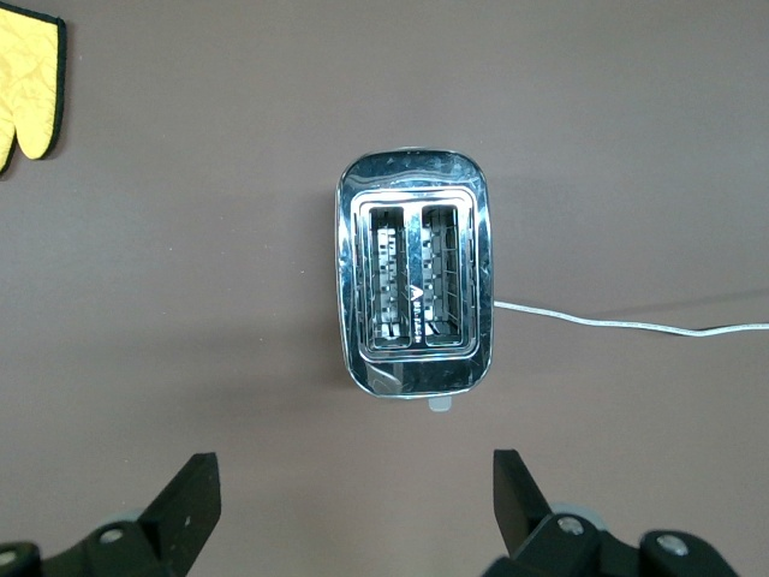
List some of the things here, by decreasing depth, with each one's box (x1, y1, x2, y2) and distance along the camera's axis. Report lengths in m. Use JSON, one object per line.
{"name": "yellow oven mitt", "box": [0, 2, 66, 173], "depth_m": 0.591}
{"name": "silver toaster", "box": [336, 149, 493, 400], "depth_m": 0.461}

